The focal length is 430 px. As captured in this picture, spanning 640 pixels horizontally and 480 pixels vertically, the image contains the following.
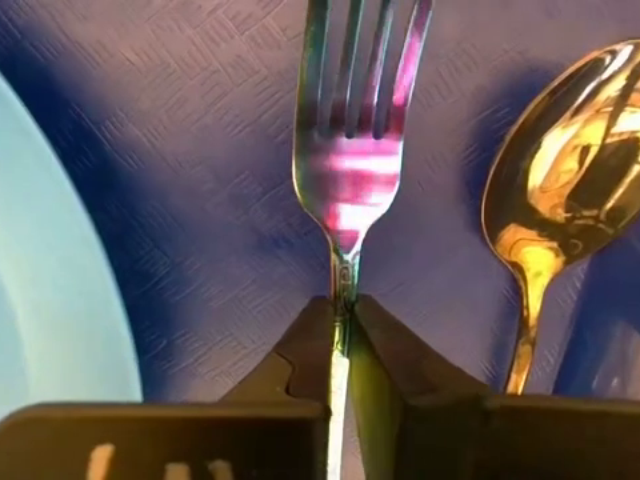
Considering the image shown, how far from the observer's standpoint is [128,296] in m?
0.109

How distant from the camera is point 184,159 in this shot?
100 millimetres

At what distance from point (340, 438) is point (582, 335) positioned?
77mm

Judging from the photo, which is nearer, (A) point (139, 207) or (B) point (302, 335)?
(B) point (302, 335)

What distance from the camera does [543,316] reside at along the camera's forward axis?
0.129 m

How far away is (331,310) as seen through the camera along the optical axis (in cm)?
9.6

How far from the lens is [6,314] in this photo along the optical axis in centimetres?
9.5

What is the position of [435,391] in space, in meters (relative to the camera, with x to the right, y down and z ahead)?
(0.016, 0.022, 0.064)

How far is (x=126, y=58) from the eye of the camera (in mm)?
93

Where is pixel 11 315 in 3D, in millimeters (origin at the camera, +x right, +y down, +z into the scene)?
(-71, 17, 95)

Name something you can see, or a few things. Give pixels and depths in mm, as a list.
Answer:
- spoon (575, 159): 95 mm
- fork (352, 147): 91 mm

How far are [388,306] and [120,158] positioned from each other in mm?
78

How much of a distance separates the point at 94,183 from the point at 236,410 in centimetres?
8.4

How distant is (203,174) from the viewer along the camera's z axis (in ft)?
0.333

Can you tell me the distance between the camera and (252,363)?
11.9 centimetres

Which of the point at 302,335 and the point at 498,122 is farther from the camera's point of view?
the point at 498,122

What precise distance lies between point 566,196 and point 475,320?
1.71 inches
